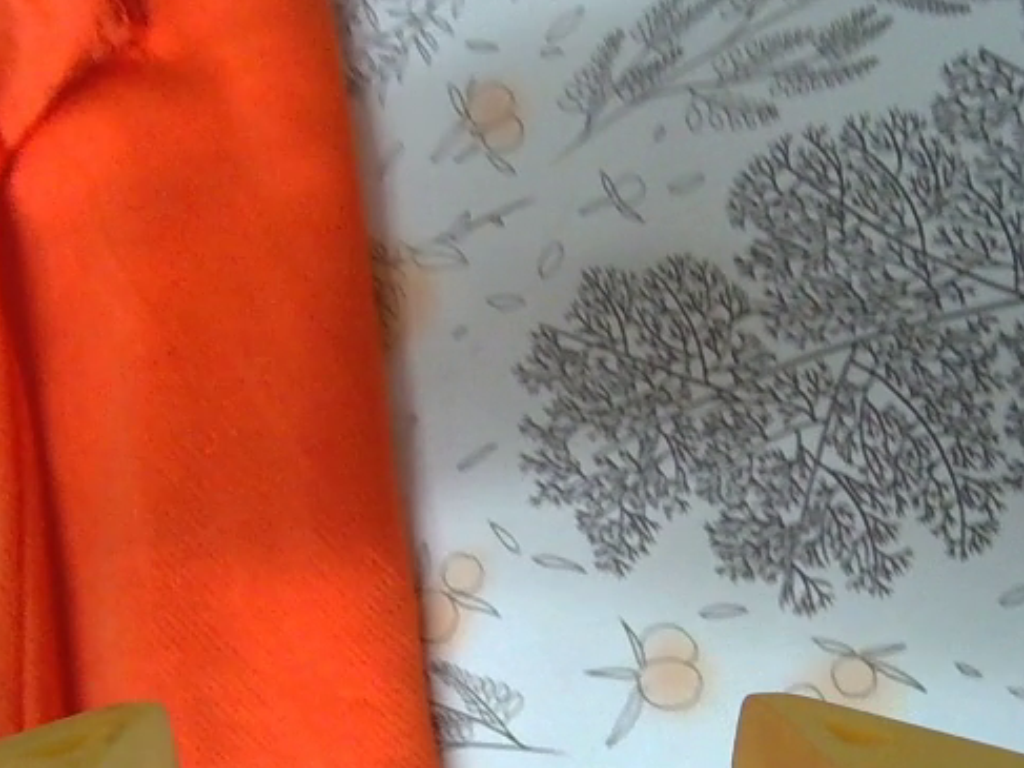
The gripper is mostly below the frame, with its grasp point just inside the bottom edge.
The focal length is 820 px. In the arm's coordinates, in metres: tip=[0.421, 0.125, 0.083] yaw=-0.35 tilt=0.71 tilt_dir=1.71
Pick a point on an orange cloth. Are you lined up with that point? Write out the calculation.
Orange cloth: at (129, 487)
Going straight down, the gripper lands at: (585, 669)
Error right in the picture: about -0.095 m
Error up in the picture: about 0.039 m
Picture right, in the arm's axes = (cos(yaw), sin(yaw)) = (cos(-0.35), sin(-0.35)) = (0.939, -0.343)
Picture up, in the arm's axes = (-sin(yaw), cos(yaw)) = (0.343, 0.939)
Move = error right * picture right + error up * picture up = -0.095 * (0.939, -0.343) + 0.039 * (0.343, 0.939) = (-0.076, 0.069) m
Goal = tip + move = (0.421, 0.125) + (-0.076, 0.069) = (0.345, 0.194) m
Length of the move = sqrt((-0.076)^2 + 0.069^2) = 0.103 m
Lined up (within 0.02 m)? 0.103 >= 0.02, so no
